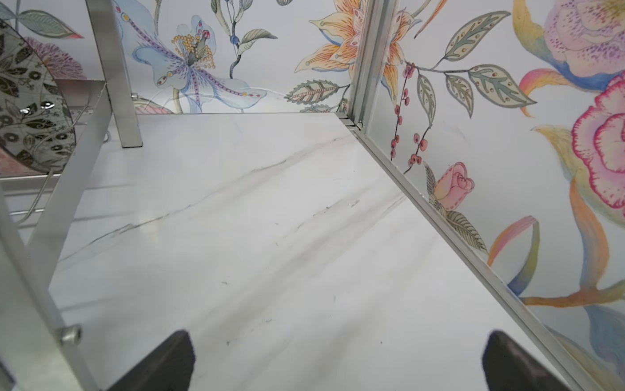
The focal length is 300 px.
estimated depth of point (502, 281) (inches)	13.2
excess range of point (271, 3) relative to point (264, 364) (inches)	9.7
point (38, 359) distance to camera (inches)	5.5
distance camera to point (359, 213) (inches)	12.7
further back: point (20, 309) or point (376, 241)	point (376, 241)
